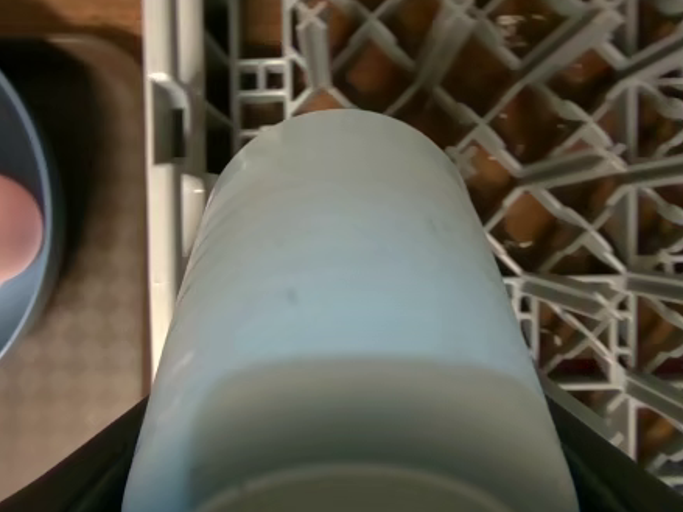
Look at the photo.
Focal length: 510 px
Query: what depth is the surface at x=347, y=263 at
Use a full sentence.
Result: The camera depth at the surface at x=347, y=263 is 7.5 centimeters.
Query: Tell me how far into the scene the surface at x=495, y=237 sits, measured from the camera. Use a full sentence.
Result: From the lens, the surface at x=495, y=237 is about 26.9 centimeters away.
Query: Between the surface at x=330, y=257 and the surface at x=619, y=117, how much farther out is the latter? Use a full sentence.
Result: The depth gap between the surface at x=330, y=257 and the farther surface at x=619, y=117 is 18.0 centimeters.
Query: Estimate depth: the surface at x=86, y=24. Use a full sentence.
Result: Judging by eye, the surface at x=86, y=24 is 26.8 centimeters from the camera.
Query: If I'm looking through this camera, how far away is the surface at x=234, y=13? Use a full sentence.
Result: The camera depth at the surface at x=234, y=13 is 25.4 centimeters.
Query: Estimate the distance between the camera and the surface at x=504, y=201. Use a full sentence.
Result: The camera sees the surface at x=504, y=201 at a depth of 25.8 centimeters.
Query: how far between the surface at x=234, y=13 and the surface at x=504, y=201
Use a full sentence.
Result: Measured point to point, the surface at x=234, y=13 and the surface at x=504, y=201 are 16.8 centimeters apart.
